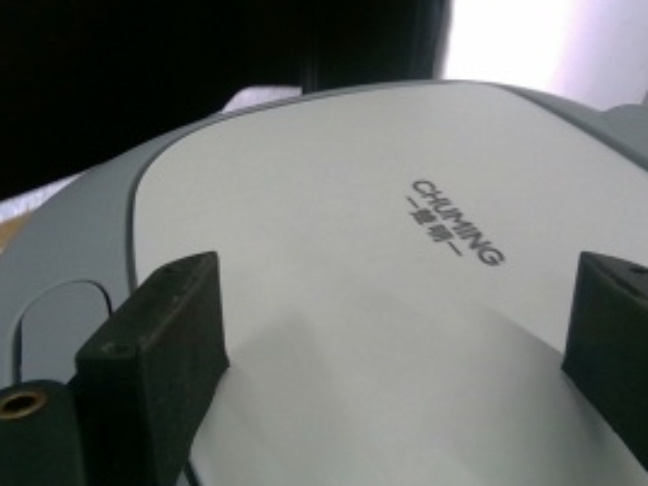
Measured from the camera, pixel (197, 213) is 14.8 cm away.
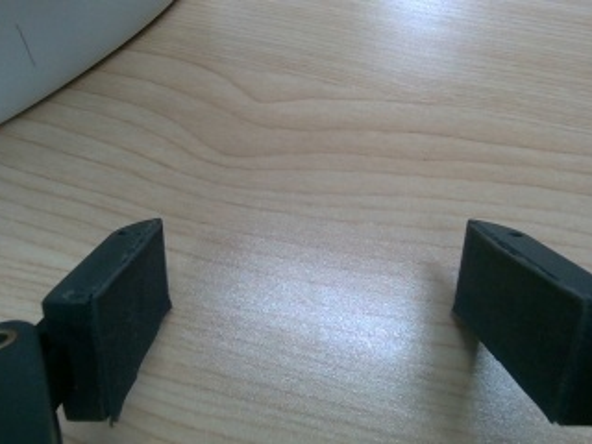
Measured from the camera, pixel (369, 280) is 10.8 cm away.
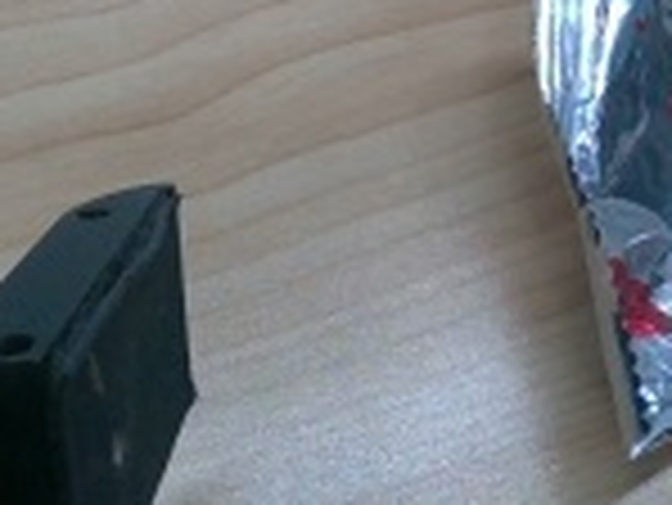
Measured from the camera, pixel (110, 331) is 8.3 cm away.
